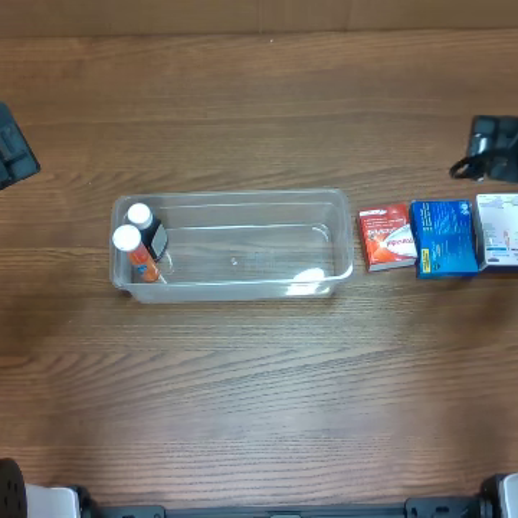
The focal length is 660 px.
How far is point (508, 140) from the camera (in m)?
0.668
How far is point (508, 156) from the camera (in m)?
0.669
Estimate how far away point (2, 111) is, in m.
0.566
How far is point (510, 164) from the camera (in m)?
0.669
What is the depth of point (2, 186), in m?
0.551
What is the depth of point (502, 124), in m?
0.667
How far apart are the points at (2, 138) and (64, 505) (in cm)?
35.9
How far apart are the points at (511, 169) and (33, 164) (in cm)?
46.4
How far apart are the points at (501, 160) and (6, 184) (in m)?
0.477
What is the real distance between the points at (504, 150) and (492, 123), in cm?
3.7
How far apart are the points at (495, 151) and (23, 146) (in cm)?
45.7
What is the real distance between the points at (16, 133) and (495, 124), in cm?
47.0
